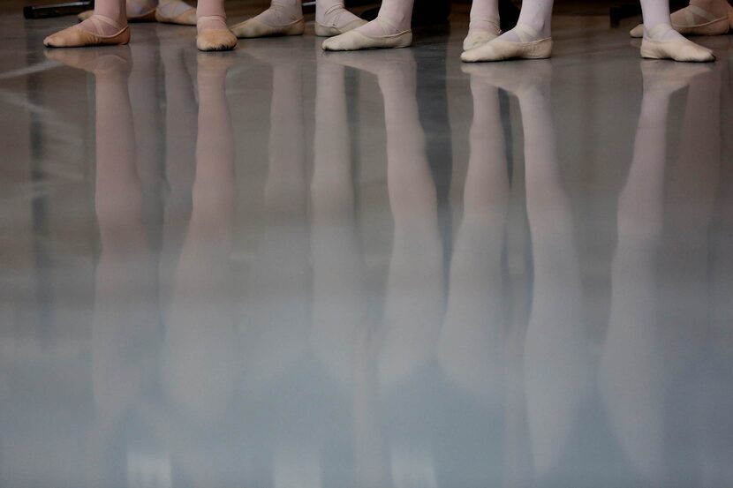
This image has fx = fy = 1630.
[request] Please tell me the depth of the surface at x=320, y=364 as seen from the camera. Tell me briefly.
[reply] Somewhere near 198 cm.
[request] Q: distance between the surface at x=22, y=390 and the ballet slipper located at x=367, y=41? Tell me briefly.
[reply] Around 200 cm, point to point.
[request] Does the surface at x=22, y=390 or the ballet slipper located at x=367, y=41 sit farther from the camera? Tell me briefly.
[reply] The ballet slipper located at x=367, y=41 is the farther one.
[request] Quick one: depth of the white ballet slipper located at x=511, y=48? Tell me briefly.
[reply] About 355 cm.
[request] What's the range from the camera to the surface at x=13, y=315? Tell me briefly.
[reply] Roughly 207 cm.
